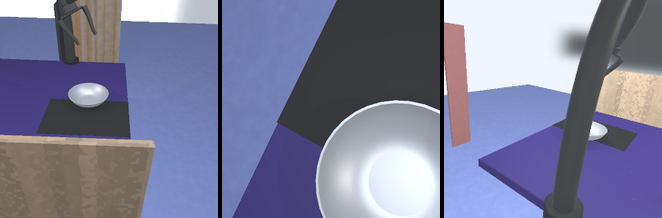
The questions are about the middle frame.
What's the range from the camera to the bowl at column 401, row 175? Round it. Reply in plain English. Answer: 41 cm, roughly.
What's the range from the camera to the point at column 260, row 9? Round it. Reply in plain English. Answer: 161 cm, roughly.
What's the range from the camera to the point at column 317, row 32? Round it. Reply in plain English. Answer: 150 cm, roughly.
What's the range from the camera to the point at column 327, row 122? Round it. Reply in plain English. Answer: 45 cm, roughly.
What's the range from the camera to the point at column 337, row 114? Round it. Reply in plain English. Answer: 45 cm, roughly.
